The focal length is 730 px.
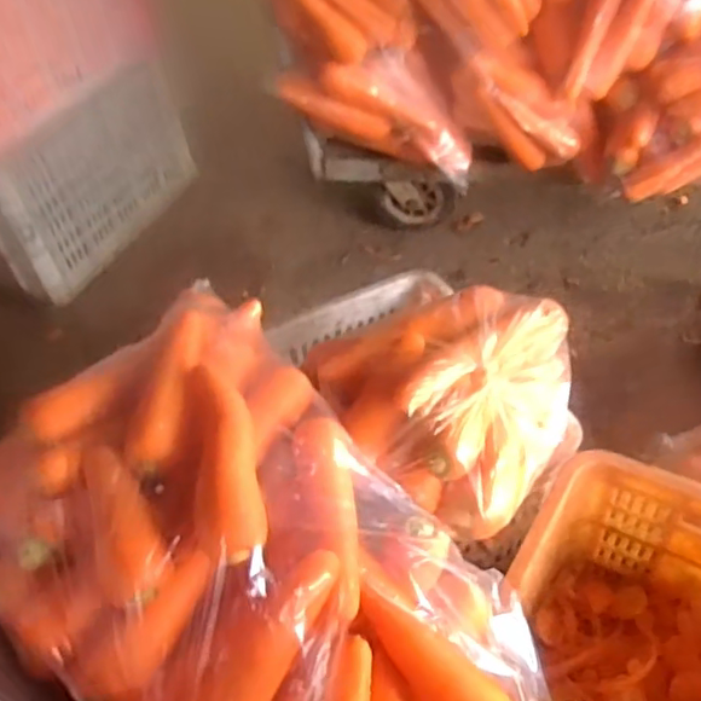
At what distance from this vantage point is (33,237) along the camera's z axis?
1373mm

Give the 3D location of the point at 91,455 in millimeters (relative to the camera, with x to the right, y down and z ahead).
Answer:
(-194, 83, 584)

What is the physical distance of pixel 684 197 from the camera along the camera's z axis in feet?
4.91

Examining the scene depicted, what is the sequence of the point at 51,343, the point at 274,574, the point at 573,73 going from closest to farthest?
the point at 274,574 < the point at 573,73 < the point at 51,343

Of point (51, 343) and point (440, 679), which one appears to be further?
point (51, 343)

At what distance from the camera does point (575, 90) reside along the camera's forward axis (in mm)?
1110

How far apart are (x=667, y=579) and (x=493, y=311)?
37.7cm

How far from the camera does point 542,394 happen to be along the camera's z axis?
26.38 inches

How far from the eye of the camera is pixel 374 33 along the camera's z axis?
1.14m

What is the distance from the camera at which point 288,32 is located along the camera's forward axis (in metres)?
1.16

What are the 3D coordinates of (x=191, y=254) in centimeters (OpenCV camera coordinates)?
(-32.6, -19.7, 163.8)

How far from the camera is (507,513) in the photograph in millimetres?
618

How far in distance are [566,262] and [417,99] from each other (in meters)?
0.45

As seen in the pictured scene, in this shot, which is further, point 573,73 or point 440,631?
point 573,73

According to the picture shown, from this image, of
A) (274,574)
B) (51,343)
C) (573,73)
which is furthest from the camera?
(51,343)

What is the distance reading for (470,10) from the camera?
1.06m

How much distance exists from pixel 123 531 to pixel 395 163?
97.9 centimetres

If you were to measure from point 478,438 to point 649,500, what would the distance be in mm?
239

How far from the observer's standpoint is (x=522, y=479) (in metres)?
0.62

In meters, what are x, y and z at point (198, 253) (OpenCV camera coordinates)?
(-0.311, -0.200, 1.636)

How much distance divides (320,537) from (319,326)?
0.43m

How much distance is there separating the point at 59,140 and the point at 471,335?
1014mm
